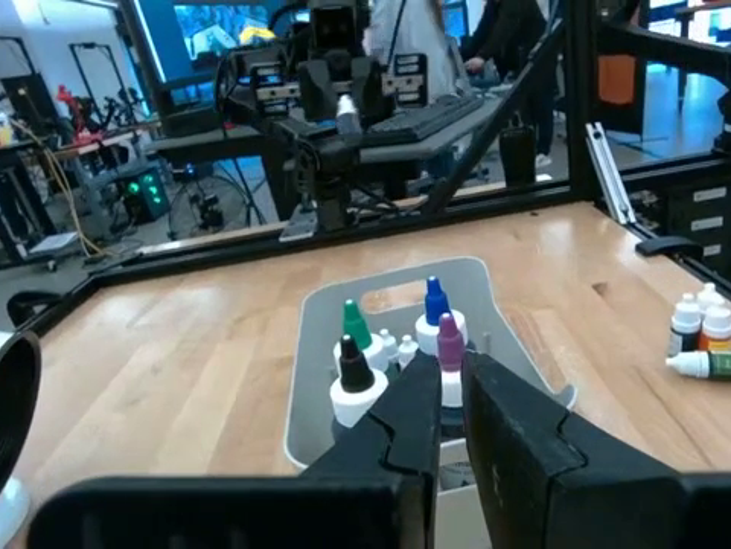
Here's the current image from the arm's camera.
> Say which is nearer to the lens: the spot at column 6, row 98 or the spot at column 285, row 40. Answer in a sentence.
Of the two, the spot at column 6, row 98 and the spot at column 285, row 40, the one nearest the camera is the spot at column 285, row 40.
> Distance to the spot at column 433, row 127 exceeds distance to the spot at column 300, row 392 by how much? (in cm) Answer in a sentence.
The camera's distance to the spot at column 433, row 127 is greater than its distance to the spot at column 300, row 392 by 75.0 centimeters.
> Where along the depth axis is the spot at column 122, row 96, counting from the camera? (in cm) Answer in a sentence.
The camera's distance to the spot at column 122, row 96 comes out to 469.9 centimeters.
